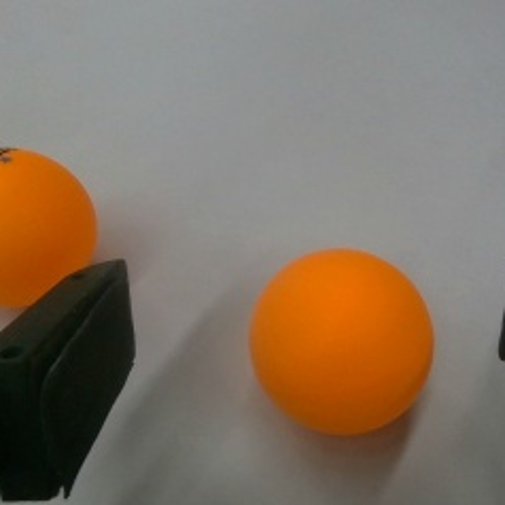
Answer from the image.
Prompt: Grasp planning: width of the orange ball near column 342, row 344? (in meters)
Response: approximately 0.036 meters

